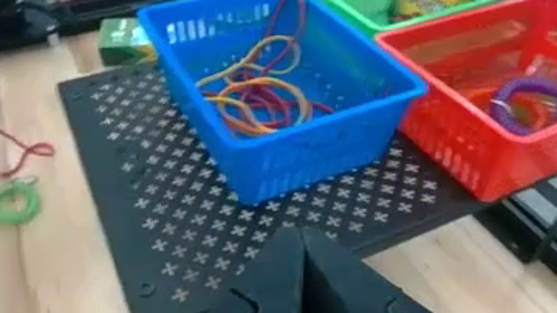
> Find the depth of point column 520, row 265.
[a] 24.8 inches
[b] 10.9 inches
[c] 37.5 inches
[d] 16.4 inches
d
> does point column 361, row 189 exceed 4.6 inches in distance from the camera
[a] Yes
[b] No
a
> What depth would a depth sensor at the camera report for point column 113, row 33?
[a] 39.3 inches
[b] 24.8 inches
b
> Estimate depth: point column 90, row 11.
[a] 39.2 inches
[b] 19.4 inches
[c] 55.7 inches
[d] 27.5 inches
d
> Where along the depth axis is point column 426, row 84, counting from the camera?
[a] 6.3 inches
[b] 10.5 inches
b
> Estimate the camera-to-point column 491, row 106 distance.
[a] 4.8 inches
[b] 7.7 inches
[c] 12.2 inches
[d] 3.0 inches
c
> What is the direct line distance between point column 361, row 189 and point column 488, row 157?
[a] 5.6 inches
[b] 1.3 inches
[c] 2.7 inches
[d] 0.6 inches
c
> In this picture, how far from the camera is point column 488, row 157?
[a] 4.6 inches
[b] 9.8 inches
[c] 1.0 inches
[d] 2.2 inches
b
